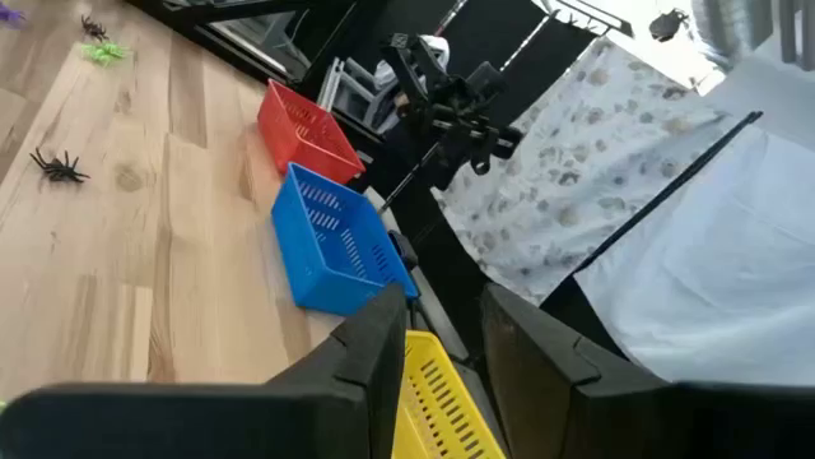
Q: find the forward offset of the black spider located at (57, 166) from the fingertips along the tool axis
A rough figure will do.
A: In the pointing direction, the distance still to close between the jaws and the black spider located at (57, 166) is 0.19 meters.
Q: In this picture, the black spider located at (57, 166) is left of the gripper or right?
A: Relative to the gripper, the black spider located at (57, 166) is on the left.
